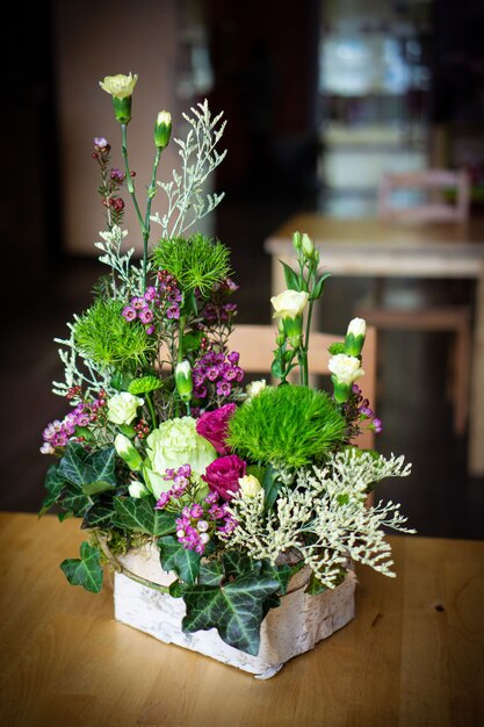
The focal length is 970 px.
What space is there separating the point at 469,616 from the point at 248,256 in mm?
5834

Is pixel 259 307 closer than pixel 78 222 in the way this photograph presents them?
Yes

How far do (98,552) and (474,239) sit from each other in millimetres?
2426

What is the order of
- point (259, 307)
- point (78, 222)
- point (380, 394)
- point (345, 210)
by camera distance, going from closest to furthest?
point (380, 394) → point (259, 307) → point (78, 222) → point (345, 210)

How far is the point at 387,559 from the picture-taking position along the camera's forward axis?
1.31 meters

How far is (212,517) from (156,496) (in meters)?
0.07

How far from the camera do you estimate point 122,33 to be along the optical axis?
6.46 m

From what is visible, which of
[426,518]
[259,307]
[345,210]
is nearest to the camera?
[426,518]

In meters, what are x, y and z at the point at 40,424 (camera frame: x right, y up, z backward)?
(-0.77, -0.23, -3.68)

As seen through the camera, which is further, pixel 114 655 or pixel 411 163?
pixel 411 163

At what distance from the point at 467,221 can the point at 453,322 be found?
0.40 meters

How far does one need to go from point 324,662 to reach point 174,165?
5.74m

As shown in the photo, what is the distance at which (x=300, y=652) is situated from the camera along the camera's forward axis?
106 centimetres

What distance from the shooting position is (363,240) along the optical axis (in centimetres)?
321

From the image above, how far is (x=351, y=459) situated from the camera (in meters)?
0.95

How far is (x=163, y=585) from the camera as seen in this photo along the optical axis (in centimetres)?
104

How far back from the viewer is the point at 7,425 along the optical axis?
3668mm

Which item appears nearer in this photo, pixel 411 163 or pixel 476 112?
pixel 476 112

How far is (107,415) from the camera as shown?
3.42ft

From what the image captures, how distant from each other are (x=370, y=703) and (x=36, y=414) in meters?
2.95

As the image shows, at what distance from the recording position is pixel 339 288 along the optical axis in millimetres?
6215

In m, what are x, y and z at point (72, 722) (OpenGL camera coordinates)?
(-0.17, -0.36, -0.96)

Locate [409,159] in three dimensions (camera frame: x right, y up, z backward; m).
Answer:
(2.05, 2.49, -11.88)
